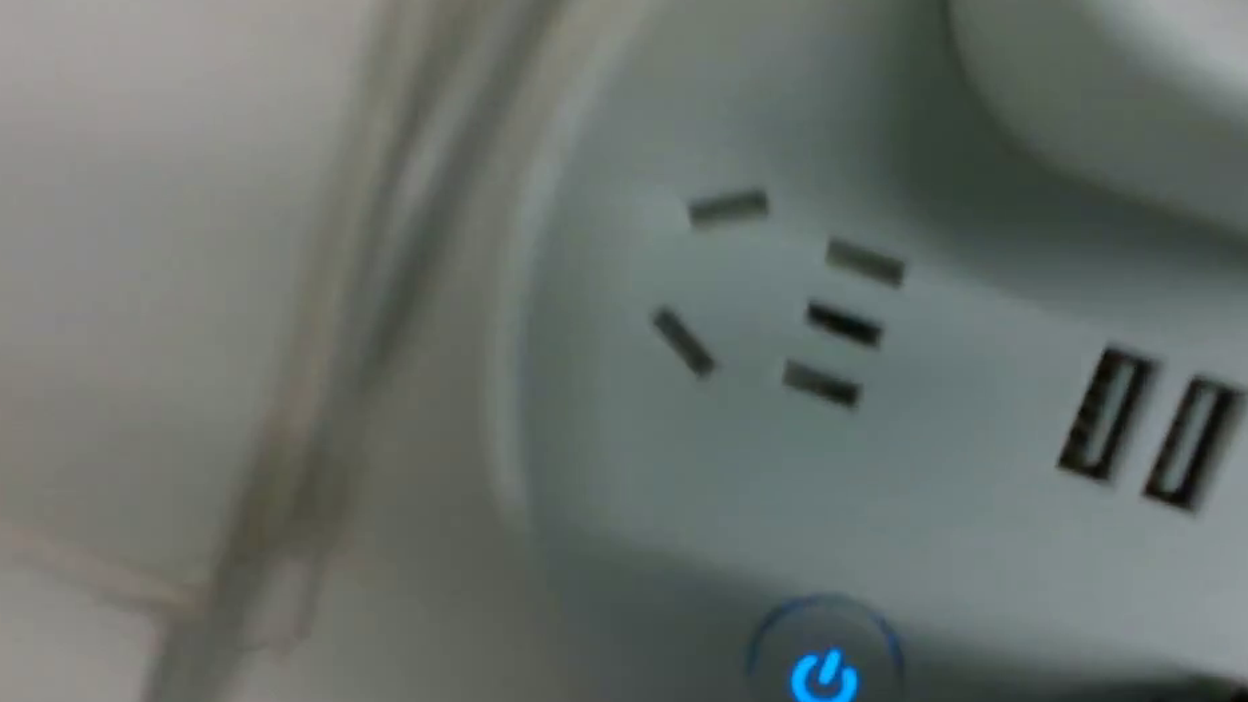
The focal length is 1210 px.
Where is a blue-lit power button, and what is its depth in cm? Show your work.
Location: (829, 650)
Opposite edges: (748, 669), (902, 669)
Apparent span = 902 - 748 = 154 px
True span ~ 1.6 cm
Distance from the camera = focal length * true span / apparent span = 1210 * 1.6 / 154 = 12.6 cm
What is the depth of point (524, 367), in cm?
12.4
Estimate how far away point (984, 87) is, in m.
0.11
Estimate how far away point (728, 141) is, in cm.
11.7
